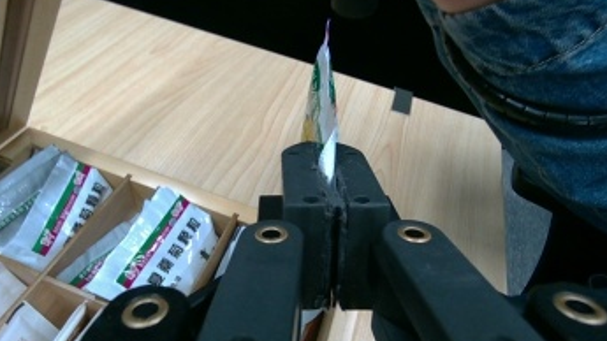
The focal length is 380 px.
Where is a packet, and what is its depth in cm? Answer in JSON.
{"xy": [76, 188], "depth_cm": 21.6}
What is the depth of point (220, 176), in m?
0.33
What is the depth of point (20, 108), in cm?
21.3
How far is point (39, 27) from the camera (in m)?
0.17
